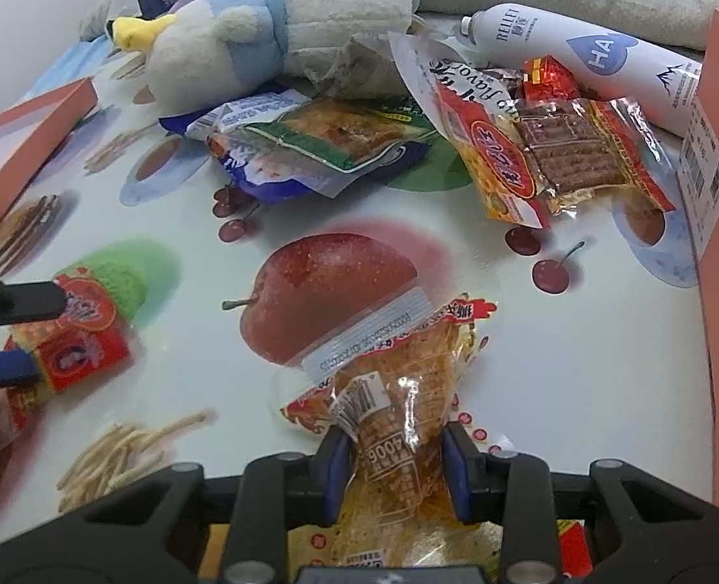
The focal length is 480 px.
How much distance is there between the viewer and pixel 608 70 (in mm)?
279

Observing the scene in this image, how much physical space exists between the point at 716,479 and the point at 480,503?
0.12m

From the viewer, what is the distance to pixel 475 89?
0.27 meters

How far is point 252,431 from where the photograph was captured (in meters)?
0.19

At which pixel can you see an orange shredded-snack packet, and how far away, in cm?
(390, 413), 13.3 cm

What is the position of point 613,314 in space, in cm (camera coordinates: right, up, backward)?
(11.6, -0.9, -19.9)

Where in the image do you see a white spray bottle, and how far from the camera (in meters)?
(591, 56), 0.284 meters

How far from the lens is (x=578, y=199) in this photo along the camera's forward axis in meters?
0.24

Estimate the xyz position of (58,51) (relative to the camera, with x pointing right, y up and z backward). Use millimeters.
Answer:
(-863, 692, -1040)

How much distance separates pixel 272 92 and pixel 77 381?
0.27 m

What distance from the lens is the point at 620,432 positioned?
0.16m

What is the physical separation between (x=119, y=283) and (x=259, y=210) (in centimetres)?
9.4

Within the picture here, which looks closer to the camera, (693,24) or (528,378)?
(528,378)

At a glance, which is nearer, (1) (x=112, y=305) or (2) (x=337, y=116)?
(1) (x=112, y=305)

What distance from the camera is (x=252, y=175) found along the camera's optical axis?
271 mm

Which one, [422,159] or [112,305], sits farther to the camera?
[422,159]

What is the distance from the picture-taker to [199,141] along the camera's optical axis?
1.141ft

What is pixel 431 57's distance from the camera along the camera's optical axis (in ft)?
0.86

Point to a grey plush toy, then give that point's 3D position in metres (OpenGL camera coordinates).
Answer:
(288, 17), at (-0.057, 0.210, -0.323)

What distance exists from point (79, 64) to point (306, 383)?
700 mm
